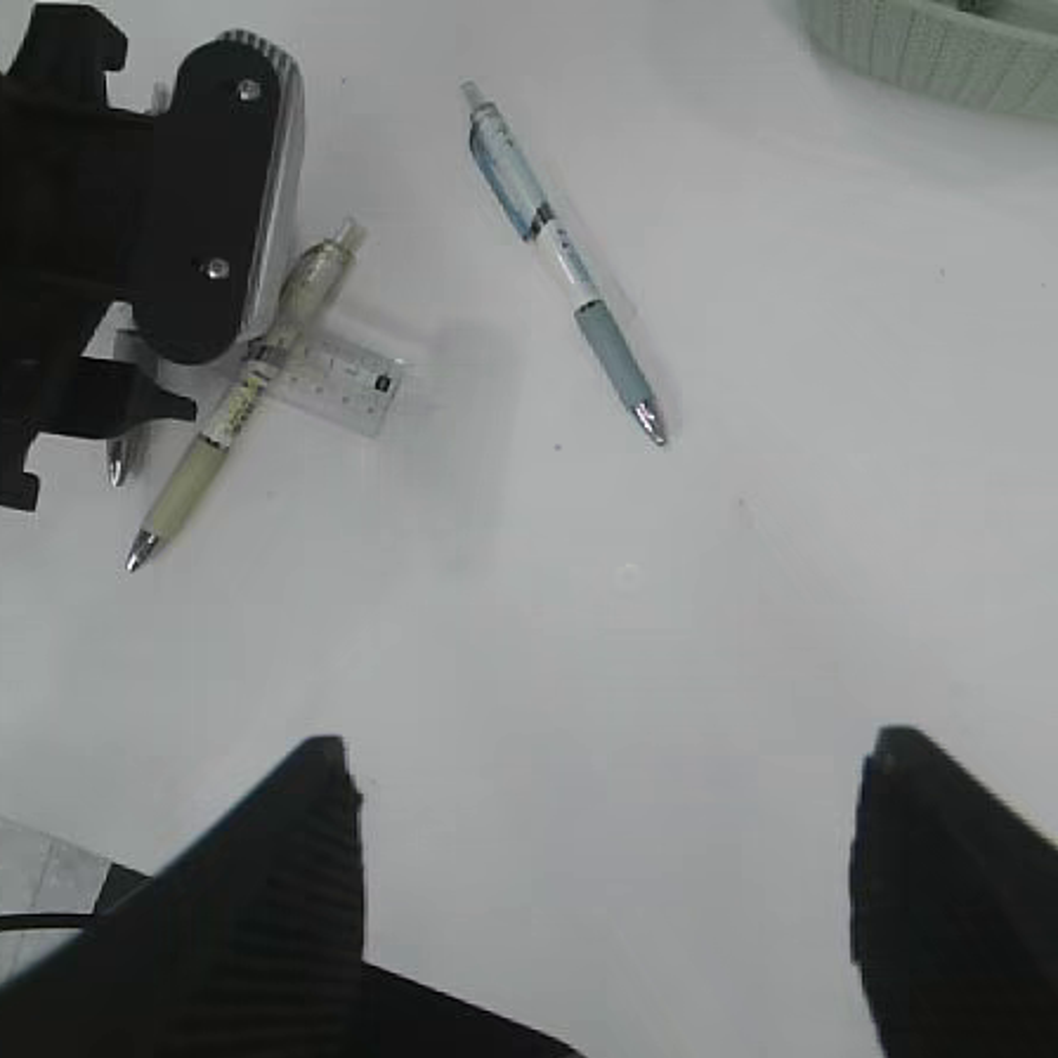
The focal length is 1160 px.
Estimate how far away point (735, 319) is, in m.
0.41
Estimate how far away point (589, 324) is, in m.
0.41
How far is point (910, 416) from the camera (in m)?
0.40
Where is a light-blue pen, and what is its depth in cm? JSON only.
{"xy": [494, 147], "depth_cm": 41.9}
